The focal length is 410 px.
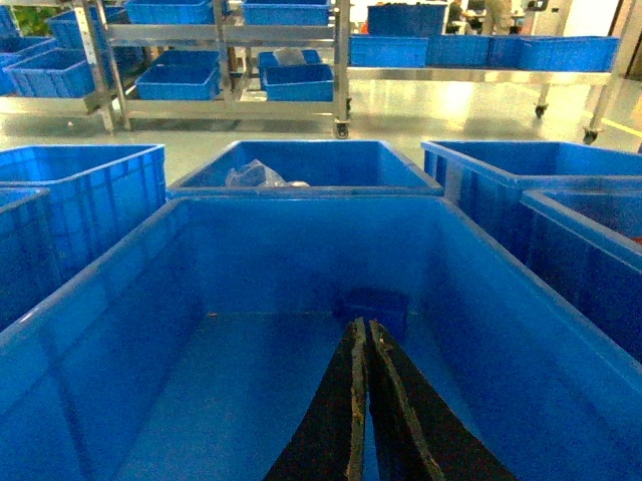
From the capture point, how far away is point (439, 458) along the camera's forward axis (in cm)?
6.0

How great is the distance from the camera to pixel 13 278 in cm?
44.2

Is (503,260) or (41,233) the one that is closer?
(503,260)

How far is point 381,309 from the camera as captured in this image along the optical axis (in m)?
0.45

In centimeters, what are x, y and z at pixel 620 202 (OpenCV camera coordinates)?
(35.9, -5.9, 49.7)

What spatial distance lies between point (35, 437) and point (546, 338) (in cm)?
29.5

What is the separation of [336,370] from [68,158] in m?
1.04

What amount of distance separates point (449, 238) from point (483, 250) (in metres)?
0.08

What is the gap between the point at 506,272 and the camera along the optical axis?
295 millimetres

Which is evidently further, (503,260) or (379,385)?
(503,260)

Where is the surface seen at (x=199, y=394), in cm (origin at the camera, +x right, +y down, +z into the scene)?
(-12.8, 14.1, 39.3)

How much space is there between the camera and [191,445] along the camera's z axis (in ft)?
1.12

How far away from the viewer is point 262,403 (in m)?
0.38

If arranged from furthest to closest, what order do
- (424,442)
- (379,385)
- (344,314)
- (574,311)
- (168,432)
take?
(344,314), (168,432), (574,311), (379,385), (424,442)

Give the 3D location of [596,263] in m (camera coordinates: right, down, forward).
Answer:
(0.242, 0.012, 0.365)

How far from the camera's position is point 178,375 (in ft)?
1.36

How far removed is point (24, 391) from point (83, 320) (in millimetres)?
61

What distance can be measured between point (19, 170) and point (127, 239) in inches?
28.76

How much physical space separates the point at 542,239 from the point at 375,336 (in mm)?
424

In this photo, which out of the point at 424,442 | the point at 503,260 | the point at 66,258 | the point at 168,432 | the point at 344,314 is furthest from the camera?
the point at 66,258

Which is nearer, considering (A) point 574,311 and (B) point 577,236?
(A) point 574,311

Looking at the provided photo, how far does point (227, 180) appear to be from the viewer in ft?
2.39

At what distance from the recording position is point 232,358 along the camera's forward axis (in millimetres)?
442
